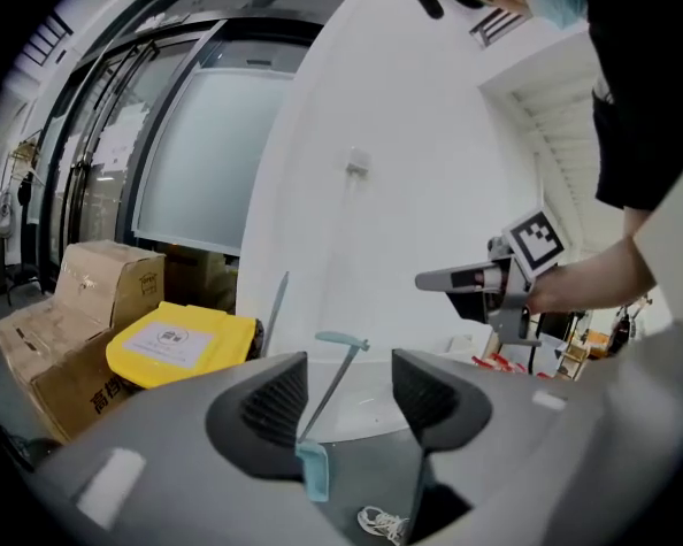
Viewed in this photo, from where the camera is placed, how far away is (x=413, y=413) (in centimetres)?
8.4

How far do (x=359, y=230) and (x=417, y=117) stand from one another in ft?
2.29

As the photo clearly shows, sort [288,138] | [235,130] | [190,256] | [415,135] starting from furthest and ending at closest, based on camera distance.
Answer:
[190,256]
[235,130]
[415,135]
[288,138]

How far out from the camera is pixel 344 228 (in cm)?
67.5

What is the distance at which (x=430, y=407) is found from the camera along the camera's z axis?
7.1 cm

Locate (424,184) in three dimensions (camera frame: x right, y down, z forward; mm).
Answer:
(402, -429, 733)

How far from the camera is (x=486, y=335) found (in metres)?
1.09

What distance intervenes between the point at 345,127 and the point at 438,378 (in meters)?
0.85

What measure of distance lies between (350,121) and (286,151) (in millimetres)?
310

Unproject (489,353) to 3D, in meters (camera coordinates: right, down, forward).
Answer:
(1.255, 0.697, 1.131)

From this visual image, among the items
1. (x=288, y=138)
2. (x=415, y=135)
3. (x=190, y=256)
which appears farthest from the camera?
(x=190, y=256)

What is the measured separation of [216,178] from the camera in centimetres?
79.4

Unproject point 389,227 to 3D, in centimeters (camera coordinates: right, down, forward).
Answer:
(20.7, -20.0, 72.2)

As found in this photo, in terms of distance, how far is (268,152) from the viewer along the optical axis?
53.3cm

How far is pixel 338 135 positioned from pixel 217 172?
2.370 ft

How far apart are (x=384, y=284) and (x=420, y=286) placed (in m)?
0.54

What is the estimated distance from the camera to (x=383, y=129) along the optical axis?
634mm

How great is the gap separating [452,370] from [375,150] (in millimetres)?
823

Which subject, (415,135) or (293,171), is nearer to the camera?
(293,171)

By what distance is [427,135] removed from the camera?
0.69m

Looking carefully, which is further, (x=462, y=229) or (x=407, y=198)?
(x=462, y=229)

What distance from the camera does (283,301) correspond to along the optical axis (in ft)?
2.16

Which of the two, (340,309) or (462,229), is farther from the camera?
(462,229)
